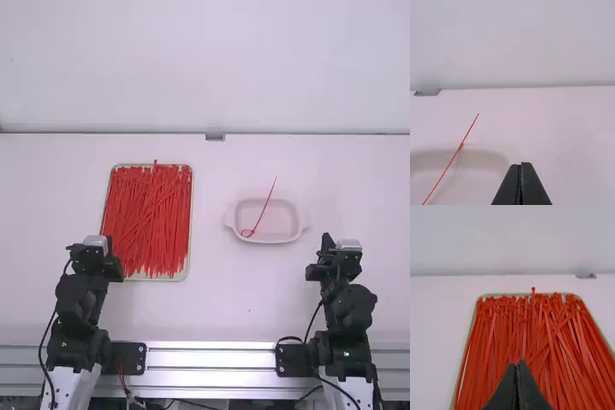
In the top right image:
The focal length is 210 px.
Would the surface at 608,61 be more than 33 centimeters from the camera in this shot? yes
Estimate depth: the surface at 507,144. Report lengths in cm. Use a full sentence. The surface at 507,144 appears at a camera distance of 39.3 centimeters.
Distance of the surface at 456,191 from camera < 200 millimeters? no
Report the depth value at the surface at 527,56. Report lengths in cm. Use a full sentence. Relative to the camera, the surface at 527,56 sits at a depth of 55.7 centimeters.
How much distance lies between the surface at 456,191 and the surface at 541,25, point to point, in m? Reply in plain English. Straight-line distance, the surface at 456,191 to the surface at 541,25: 0.412 meters.
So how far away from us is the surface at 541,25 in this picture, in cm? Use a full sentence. The estimated depth of the surface at 541,25 from the camera is 51.6 centimeters.
